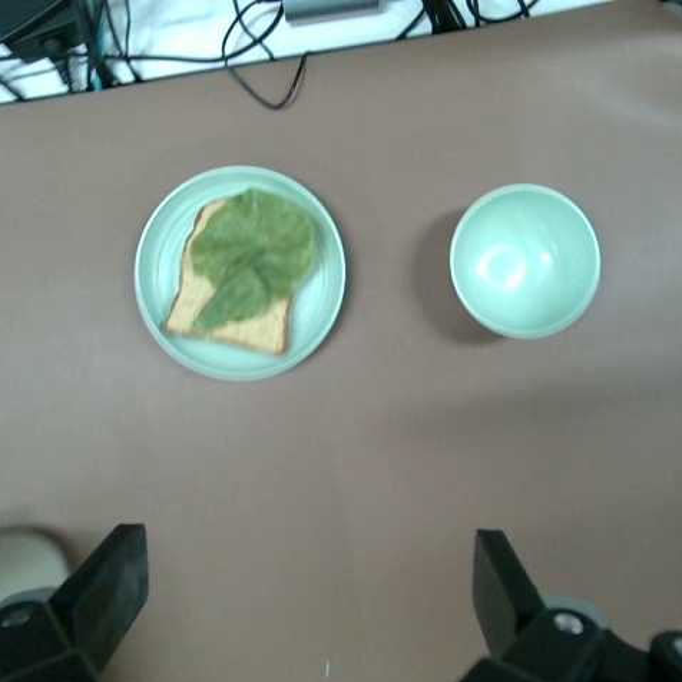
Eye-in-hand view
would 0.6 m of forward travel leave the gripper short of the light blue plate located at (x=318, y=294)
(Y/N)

N

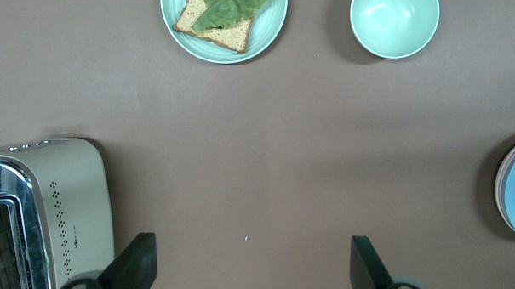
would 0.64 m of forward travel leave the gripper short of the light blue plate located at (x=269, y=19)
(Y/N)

N

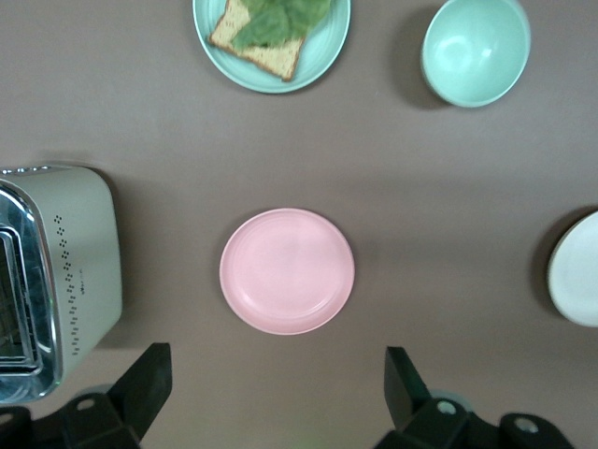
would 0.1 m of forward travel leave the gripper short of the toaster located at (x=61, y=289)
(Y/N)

Y

